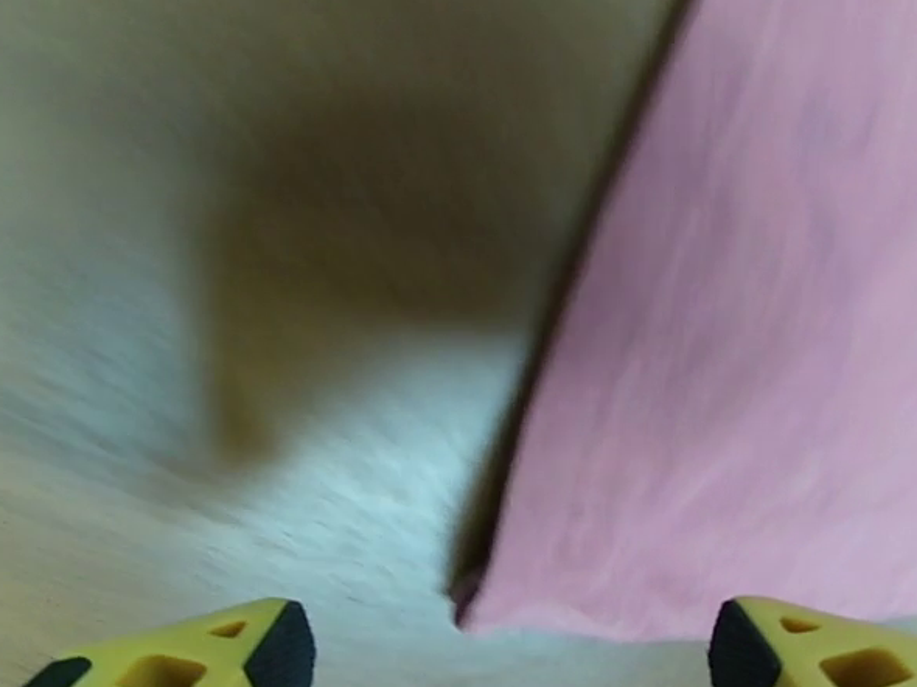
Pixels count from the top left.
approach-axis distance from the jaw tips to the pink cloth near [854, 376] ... 71mm.
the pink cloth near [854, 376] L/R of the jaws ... Right.
